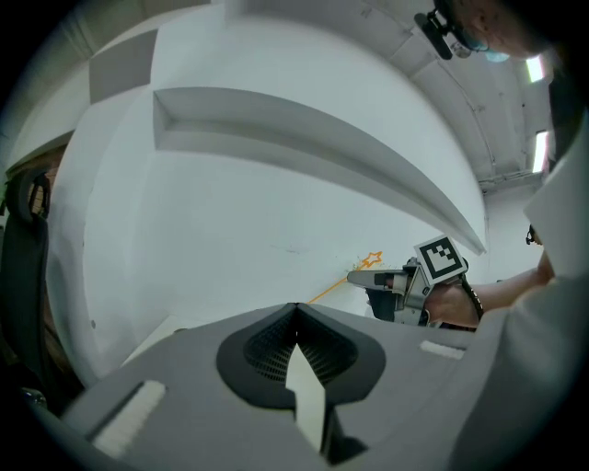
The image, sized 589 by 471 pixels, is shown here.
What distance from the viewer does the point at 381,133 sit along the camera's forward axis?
0.410m

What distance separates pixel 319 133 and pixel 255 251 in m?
0.480

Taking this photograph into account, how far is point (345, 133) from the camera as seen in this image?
1.367 ft

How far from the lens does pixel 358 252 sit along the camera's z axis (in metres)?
0.542

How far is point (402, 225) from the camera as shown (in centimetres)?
64.0

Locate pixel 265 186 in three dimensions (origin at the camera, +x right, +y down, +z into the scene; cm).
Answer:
(-9.8, -16.4, 44.8)

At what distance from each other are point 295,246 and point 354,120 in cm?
49.0

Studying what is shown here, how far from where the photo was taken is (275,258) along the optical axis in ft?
1.469

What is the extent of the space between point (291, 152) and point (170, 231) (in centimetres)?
50.1

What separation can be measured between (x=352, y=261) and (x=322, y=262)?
135 millimetres

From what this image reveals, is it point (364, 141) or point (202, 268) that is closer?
point (202, 268)

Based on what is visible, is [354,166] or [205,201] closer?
[205,201]

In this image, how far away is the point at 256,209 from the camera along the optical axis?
1.433 ft

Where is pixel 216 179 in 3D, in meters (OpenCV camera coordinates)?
(-0.255, -0.181, 0.404)

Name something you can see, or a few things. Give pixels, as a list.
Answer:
- star stick (371, 261)

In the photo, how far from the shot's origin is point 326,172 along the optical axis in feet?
1.693

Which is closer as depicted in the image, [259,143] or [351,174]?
[259,143]

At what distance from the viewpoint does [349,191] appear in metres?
0.542
